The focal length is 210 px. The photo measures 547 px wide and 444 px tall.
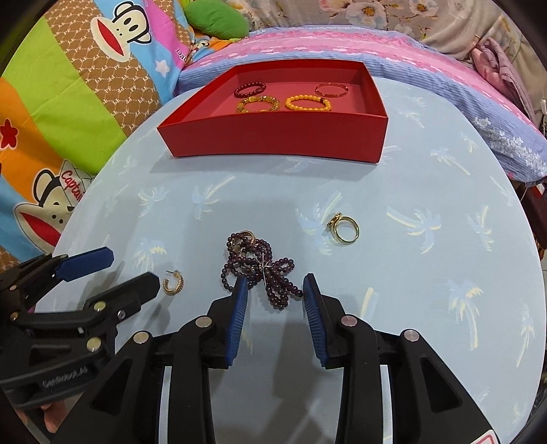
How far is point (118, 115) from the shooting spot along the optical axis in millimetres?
310

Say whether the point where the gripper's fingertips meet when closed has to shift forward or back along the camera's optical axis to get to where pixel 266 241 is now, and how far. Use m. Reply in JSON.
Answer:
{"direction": "forward", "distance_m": 0.023}

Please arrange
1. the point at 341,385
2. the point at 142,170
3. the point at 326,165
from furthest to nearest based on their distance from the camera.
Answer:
the point at 142,170 > the point at 326,165 > the point at 341,385

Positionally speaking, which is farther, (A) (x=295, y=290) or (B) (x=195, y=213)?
(B) (x=195, y=213)

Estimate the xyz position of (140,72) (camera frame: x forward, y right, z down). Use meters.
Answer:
(0.319, -0.318, -0.374)

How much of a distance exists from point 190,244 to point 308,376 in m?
0.132

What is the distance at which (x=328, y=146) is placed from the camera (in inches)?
7.03

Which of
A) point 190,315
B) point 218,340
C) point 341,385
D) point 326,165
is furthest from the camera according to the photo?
point 326,165

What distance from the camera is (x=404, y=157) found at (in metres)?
0.181

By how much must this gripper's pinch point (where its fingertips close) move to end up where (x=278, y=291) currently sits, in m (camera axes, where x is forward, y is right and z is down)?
(0.003, 0.001, 0.003)

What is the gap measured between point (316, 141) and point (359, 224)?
0.276ft

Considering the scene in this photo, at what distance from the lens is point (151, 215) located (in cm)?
19.3

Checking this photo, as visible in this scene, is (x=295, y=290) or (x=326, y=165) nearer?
(x=295, y=290)

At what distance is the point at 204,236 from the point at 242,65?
1.156 ft

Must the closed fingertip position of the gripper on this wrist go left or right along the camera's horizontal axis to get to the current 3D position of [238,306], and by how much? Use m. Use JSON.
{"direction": "left", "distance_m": 0.018}

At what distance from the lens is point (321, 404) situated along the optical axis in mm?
90

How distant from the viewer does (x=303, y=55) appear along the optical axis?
363 millimetres

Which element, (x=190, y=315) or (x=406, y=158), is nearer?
(x=190, y=315)

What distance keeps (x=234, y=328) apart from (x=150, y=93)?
543 millimetres

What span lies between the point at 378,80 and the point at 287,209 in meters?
0.374

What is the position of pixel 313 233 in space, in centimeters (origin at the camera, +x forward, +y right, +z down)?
(15.3, 2.9, 0.3)

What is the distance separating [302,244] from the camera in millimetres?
150

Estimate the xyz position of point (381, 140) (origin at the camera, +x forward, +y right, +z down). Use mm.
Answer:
(154, 92, -77)

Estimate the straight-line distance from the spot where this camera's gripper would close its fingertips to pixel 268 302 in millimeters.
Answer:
12

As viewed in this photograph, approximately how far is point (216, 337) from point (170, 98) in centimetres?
60.7

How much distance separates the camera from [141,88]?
0.337 meters

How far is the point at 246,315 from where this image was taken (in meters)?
0.129
